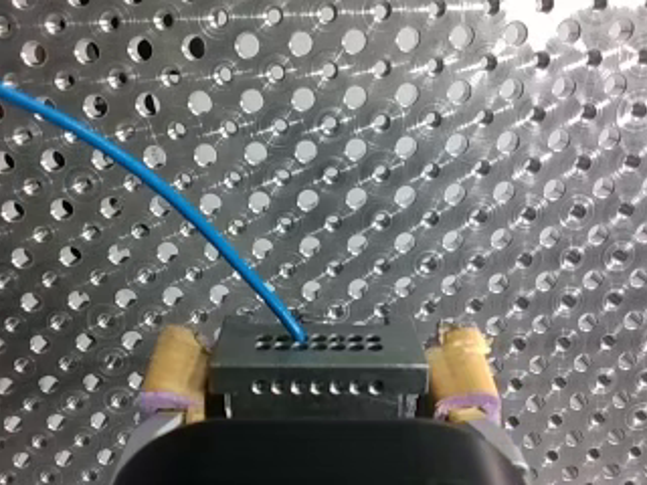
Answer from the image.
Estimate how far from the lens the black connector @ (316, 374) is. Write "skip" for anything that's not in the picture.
About 11 cm

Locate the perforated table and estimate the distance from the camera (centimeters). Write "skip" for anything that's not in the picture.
(540, 152), 25 cm

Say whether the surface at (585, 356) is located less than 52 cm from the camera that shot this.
Yes

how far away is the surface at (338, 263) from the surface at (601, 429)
About 15 cm

